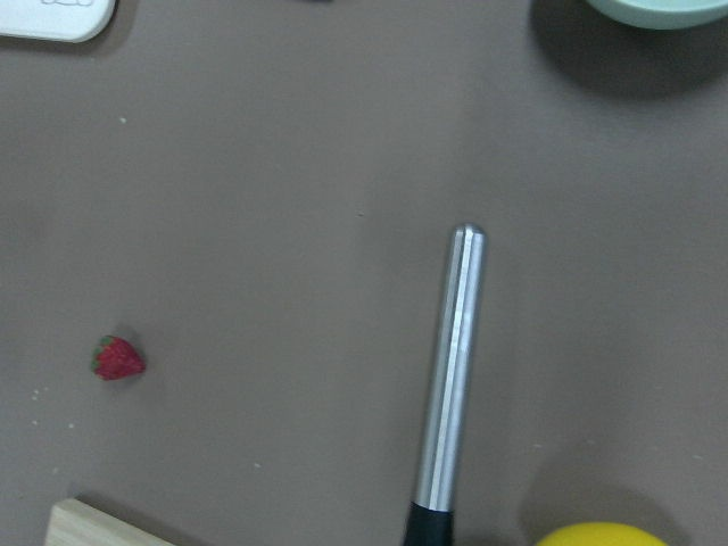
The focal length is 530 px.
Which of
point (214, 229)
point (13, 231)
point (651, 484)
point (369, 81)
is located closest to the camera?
point (651, 484)

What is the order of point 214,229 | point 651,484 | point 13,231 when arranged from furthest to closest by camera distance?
point 13,231, point 214,229, point 651,484

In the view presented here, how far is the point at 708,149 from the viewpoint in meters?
0.304

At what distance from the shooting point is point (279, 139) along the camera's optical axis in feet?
1.265

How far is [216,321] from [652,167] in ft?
1.004

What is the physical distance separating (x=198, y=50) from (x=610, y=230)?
0.330m

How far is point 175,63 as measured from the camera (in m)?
0.419

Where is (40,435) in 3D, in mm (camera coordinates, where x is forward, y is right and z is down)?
(426, -264, 133)

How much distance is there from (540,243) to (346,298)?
13.1 centimetres

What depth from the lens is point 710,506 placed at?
0.288 metres

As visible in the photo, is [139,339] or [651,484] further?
[139,339]

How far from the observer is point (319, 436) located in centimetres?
35.6

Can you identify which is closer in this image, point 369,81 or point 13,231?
point 369,81

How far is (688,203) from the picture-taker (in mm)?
305

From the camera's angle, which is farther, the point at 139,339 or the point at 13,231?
the point at 13,231

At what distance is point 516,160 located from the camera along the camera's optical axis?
0.335 meters

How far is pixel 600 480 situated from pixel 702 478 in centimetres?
5.3

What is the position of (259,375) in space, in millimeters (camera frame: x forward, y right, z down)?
(373, -75, 74)

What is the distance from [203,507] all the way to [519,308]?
26.3cm

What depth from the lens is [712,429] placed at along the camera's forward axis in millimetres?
291

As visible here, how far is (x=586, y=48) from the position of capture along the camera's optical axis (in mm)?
328

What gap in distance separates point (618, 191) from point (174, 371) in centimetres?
32.9

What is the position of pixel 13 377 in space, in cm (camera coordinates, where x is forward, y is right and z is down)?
(43.9, -29.5, 8.9)
